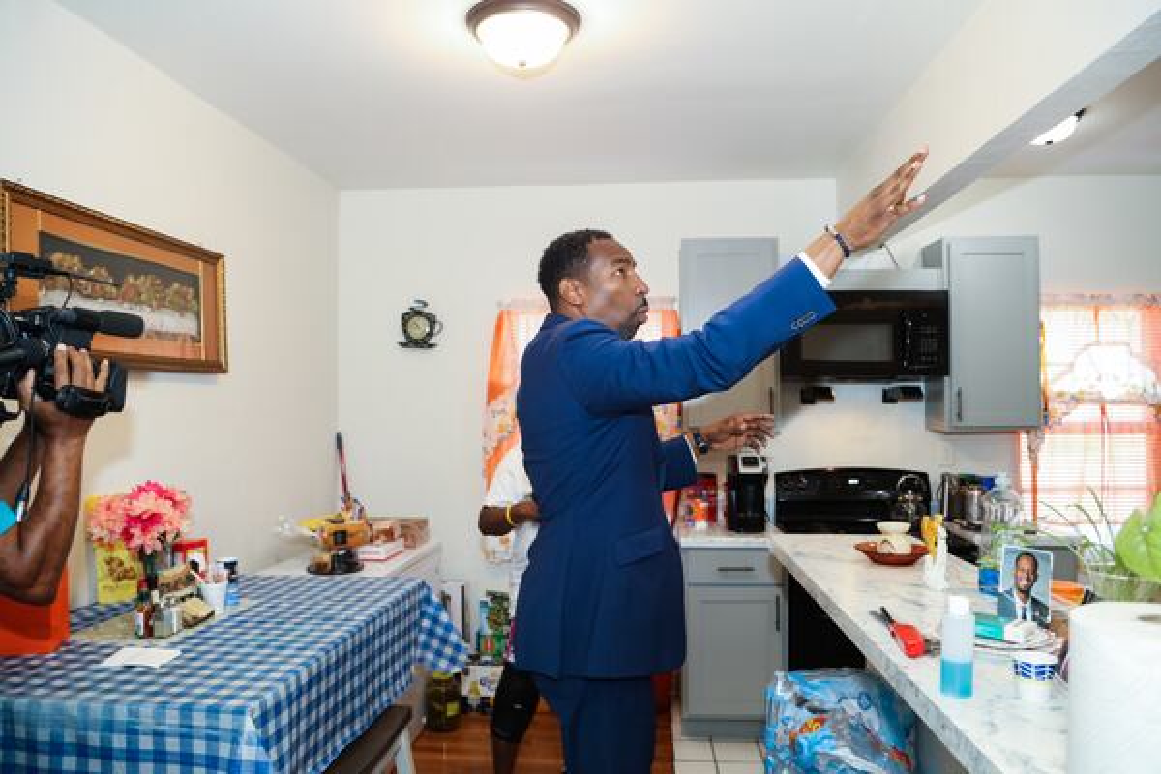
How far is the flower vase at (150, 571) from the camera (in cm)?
223.6
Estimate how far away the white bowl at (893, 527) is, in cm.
221.2
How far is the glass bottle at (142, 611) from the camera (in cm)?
194.3
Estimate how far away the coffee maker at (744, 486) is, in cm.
345.1
